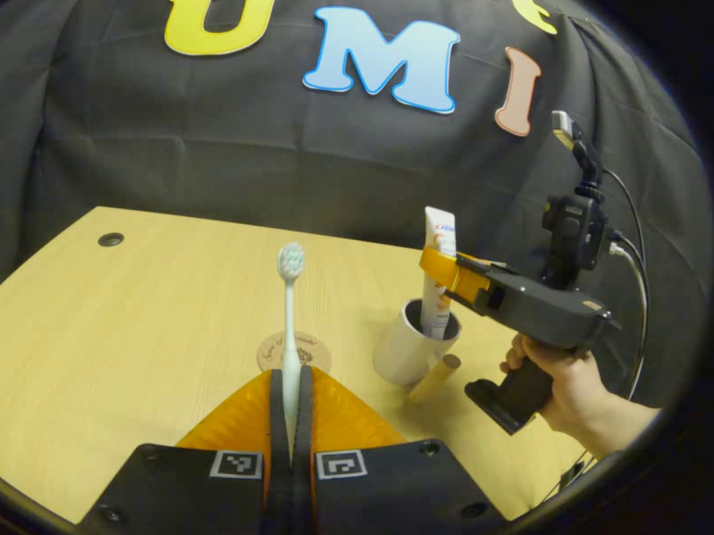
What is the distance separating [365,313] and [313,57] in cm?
73.2

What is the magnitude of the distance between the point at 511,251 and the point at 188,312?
1.058 metres

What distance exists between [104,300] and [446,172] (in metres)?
0.904

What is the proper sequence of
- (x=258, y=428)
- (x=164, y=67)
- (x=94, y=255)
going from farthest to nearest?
(x=164, y=67)
(x=94, y=255)
(x=258, y=428)

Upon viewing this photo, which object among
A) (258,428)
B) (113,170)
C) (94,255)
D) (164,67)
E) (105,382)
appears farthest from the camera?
(113,170)

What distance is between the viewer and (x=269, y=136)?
0.673m

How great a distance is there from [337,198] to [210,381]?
0.664 metres

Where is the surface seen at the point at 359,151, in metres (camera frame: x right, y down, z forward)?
(0.021, -0.364, 0.739)

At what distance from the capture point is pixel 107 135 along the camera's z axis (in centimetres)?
53.7

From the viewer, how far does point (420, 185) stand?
0.815 m

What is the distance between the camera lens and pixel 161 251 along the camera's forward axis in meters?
0.466

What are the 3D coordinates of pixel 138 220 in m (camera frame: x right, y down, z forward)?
(-0.529, -0.133, 0.545)

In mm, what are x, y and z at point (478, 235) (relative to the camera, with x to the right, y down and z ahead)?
(428, -119, 928)

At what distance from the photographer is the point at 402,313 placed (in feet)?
1.095

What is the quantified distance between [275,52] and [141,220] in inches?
24.78

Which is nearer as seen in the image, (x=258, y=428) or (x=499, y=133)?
(x=258, y=428)

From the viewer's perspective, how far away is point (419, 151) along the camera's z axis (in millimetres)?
754

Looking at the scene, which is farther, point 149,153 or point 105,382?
point 149,153

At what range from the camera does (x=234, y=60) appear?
20.66 inches

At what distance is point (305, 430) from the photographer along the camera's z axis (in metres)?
0.086

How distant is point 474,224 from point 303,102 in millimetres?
680

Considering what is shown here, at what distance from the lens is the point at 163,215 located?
596 millimetres
